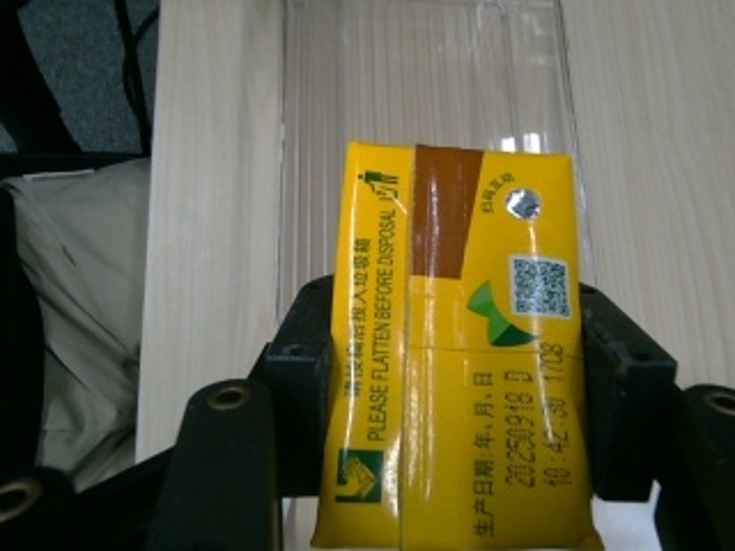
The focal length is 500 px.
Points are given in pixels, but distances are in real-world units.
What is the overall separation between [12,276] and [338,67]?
275mm

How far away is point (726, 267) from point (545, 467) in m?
0.34

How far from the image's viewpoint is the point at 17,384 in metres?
0.34

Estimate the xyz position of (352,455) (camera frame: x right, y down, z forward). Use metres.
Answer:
(-0.002, 0.028, 0.077)

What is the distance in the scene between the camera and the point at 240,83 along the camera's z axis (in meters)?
0.34

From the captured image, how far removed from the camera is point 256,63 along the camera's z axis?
0.34 m

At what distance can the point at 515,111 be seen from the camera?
0.35 m

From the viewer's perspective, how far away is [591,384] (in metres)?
0.08

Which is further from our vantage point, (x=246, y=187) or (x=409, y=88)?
(x=409, y=88)

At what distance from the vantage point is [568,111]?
348mm

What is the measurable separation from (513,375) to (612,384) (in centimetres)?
1.5

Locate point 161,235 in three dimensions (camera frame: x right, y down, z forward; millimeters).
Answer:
(-126, -25, 313)

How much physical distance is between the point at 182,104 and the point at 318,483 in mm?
314

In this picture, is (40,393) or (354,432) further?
(40,393)

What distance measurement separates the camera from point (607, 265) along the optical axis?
1.061ft

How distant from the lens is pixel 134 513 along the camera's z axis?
0.215 ft

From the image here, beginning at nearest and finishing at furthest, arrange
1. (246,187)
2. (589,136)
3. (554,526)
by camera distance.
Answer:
(554,526), (246,187), (589,136)

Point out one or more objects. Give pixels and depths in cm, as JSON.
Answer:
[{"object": "yellow rectangular drink carton", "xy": [458, 345], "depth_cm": 8.0}]
